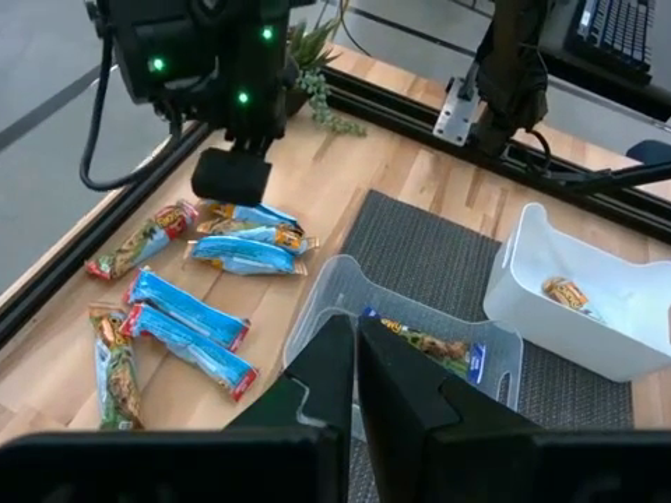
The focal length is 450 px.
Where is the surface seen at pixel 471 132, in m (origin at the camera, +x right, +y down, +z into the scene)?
(0.205, -0.181, 0.695)

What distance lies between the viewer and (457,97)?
2.479 ft

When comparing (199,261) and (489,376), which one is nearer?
(489,376)

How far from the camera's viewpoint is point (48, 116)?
5.694ft

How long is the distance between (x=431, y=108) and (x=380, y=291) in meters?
0.399

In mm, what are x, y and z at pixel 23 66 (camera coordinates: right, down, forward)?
(-1356, -804, 1885)

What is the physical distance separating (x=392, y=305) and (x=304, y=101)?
34.9cm

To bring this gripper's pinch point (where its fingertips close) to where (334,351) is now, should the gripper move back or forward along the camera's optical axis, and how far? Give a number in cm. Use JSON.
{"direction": "back", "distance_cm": 2.6}

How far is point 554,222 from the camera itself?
25.78 inches

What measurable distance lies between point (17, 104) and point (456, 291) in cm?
197.1

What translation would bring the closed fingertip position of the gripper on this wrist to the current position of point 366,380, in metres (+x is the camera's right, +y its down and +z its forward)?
(0.001, 0.005, -0.022)

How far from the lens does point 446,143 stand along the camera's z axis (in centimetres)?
69.2

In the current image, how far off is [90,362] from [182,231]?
0.556ft

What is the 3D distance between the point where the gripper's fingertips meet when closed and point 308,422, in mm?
52

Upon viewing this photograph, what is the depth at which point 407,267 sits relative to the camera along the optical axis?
548mm

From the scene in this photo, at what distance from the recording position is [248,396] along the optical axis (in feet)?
1.367

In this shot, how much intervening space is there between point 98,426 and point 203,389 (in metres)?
0.092

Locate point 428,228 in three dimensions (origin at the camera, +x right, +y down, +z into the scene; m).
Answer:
(0.119, -0.030, 0.594)

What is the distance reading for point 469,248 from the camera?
23.14 inches

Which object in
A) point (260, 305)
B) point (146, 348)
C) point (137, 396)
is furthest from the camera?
point (260, 305)

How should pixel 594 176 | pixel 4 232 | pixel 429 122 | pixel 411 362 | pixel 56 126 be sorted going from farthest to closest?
pixel 56 126 > pixel 4 232 > pixel 429 122 > pixel 594 176 > pixel 411 362

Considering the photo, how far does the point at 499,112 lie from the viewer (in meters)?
0.637

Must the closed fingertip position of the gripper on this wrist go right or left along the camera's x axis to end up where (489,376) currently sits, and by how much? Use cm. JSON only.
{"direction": "right", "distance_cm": 14.3}

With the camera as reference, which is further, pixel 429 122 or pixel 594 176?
pixel 429 122

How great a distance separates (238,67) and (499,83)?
39.8 cm

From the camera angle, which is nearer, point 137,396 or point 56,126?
point 137,396

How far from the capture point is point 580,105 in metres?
2.372
